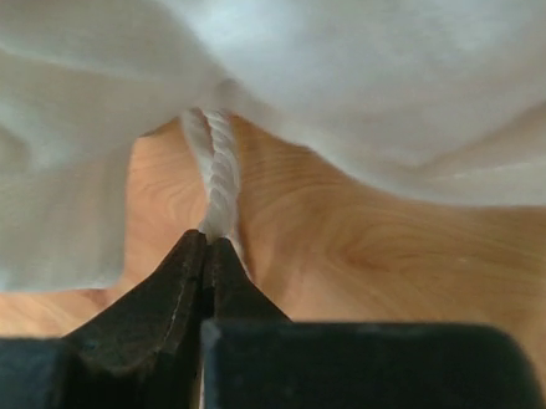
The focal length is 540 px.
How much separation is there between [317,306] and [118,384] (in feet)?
0.420

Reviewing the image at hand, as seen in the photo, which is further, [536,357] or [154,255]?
[154,255]

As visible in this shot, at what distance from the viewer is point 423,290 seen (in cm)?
14.9

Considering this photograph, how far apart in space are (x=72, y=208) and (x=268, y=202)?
0.270 feet

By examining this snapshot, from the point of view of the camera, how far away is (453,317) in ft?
0.476

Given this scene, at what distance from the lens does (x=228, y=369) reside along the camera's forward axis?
0.108ft

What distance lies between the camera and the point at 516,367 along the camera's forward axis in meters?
0.035

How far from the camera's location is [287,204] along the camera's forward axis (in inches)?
6.70

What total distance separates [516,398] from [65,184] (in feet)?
0.258

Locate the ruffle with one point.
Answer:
(454, 35)

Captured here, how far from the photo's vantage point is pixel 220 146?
17.7 cm

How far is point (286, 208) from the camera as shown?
0.170m

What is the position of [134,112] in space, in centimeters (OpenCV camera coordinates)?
(-2.2, -1.5, 8.3)

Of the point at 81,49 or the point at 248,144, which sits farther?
the point at 248,144

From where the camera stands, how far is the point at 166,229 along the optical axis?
202 mm

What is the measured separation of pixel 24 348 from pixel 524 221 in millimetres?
125

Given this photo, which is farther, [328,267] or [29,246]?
[328,267]

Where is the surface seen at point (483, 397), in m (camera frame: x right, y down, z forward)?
(0.012, 0.011, 0.033)

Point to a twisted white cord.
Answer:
[215,165]
